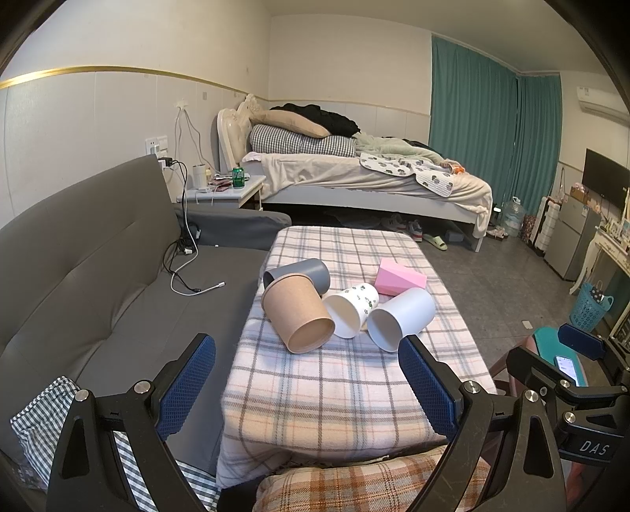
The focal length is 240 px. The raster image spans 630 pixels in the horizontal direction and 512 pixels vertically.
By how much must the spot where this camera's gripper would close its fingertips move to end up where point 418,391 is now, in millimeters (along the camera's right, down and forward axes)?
(48, 17, -46)

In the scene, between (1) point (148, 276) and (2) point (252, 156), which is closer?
(1) point (148, 276)

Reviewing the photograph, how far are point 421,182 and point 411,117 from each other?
1.76 metres

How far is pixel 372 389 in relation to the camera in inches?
11.24

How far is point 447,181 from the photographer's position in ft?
4.81

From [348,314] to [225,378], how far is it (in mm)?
355

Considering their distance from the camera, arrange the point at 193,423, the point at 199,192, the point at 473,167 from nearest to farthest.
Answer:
the point at 193,423 → the point at 199,192 → the point at 473,167

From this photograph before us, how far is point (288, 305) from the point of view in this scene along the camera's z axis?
32.2 cm

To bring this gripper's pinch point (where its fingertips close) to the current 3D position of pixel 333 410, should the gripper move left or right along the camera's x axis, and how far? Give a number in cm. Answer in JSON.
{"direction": "right", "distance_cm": 3.4}

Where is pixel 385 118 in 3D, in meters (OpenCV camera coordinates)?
(1.014, -1.922, 2.539)

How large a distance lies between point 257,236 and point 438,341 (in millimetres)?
816

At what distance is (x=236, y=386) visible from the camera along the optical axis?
0.28 metres

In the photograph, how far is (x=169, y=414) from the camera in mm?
63

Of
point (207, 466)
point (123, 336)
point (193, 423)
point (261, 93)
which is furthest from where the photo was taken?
point (261, 93)

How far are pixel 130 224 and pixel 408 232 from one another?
1855mm

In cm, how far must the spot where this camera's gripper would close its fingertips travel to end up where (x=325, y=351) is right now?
23.1

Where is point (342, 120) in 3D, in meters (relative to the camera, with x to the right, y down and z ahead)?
(0.299, -1.213, 1.695)

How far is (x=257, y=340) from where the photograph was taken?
35.6cm

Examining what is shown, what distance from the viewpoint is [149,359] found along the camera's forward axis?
0.52 meters

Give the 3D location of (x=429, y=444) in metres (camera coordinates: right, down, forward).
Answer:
(0.159, 0.224, 0.220)

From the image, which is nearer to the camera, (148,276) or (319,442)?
(319,442)

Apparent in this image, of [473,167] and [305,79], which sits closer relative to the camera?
[305,79]

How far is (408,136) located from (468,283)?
2.25m

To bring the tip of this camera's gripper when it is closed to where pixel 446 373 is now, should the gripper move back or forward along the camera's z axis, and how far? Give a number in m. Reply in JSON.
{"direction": "back", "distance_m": 0.056}

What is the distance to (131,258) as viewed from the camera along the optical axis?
0.69 meters

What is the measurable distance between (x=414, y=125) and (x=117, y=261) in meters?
3.35

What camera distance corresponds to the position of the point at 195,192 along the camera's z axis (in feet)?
4.00
